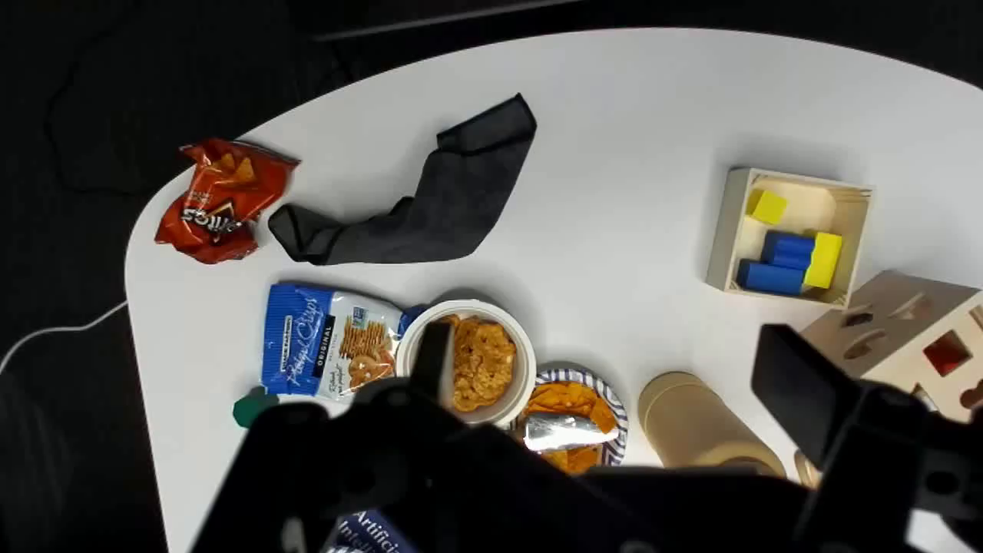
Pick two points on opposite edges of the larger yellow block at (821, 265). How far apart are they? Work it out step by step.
True span ≈ 6.1 cm
Endpoints: (816, 287), (830, 234)
Apparent span = √((830 − 816)² + (287 − 234)²) = 55 px
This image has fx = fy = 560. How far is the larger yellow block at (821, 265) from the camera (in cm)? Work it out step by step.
Distance from the camera = focal length × true span ÷ apparent span = 560 × 6.1 ÷ 55 = 62.1 cm
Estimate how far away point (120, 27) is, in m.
1.379
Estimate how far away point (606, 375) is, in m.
0.687
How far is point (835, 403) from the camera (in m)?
0.124
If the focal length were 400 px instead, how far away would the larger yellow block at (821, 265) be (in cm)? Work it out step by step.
Distance from the camera = focal length × true span ÷ apparent span = 400 × 6.1 ÷ 55 = 44.4 cm
